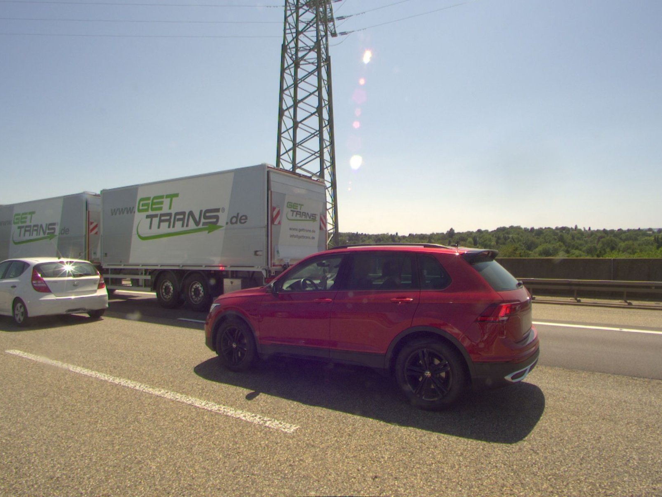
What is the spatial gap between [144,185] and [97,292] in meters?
3.87

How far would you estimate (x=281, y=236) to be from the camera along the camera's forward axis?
1015 cm

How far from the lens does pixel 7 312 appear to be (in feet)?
30.7

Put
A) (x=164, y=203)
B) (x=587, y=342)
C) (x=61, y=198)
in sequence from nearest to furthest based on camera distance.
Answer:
(x=587, y=342) → (x=164, y=203) → (x=61, y=198)

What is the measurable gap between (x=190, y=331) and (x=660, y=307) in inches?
503

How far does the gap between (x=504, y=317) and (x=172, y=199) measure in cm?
1038

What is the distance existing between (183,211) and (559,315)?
34.9 ft

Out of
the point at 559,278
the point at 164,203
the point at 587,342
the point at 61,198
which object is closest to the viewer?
the point at 587,342

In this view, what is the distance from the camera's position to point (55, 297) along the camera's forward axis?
9037mm

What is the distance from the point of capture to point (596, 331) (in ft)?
27.1

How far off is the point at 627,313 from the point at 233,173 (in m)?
11.3

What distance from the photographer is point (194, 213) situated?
11.3 meters

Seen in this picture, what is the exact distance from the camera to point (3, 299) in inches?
372

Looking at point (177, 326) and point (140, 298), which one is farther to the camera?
point (140, 298)

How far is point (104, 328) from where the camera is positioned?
865 centimetres

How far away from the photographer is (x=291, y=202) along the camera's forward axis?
34.0 ft

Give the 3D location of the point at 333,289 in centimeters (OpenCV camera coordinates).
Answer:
(3, 44, 452)

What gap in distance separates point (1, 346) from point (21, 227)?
12617mm

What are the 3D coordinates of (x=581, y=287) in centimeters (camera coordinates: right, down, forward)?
(796, 119, 1275)

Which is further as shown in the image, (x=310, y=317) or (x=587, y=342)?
(x=587, y=342)

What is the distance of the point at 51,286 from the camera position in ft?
29.7

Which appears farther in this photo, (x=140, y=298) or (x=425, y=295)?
(x=140, y=298)

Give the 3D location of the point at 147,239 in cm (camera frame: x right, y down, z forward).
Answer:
(-559, -26, 1244)
